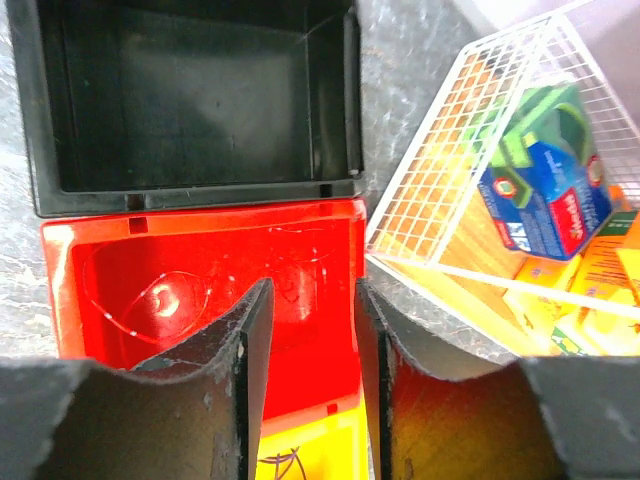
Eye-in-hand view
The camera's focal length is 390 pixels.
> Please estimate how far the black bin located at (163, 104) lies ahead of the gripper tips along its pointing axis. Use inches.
approx. 5.0 inches
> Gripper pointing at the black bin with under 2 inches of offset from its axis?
no
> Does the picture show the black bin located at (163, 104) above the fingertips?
yes
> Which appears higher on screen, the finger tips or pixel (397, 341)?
the finger tips
